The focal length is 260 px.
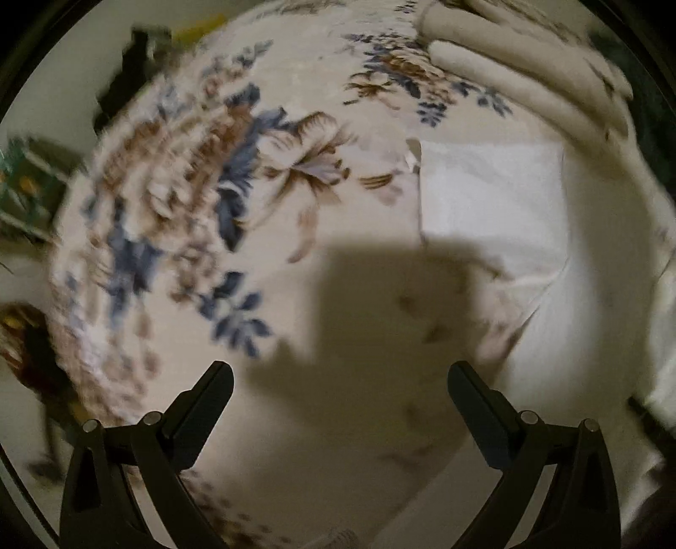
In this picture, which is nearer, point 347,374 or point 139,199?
point 347,374

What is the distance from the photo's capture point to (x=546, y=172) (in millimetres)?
177

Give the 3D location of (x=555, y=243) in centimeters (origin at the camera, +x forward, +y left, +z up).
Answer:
(16.7, -19.2, 3.6)

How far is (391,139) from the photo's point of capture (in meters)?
0.191

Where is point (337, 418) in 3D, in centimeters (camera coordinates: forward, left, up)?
(15.9, 0.0, -9.1)

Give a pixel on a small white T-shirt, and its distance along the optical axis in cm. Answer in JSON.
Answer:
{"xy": [494, 197], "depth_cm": 17.7}

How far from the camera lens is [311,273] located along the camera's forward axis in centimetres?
17.5

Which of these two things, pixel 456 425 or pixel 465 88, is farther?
pixel 465 88

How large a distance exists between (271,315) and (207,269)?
0.065 meters

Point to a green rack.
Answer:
(25, 190)

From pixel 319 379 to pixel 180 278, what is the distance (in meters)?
0.136

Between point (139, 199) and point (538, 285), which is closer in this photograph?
point (538, 285)

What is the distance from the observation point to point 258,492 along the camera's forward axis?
15.0 centimetres

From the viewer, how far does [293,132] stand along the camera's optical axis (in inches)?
8.12

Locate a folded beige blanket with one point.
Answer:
(527, 80)

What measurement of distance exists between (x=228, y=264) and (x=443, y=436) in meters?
0.203

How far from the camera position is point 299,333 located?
6.69 inches

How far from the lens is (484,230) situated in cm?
17.3

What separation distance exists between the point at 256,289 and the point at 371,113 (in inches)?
7.29

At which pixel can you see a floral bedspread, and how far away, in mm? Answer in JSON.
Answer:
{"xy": [203, 202], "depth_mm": 202}

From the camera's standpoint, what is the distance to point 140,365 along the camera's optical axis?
0.174 meters
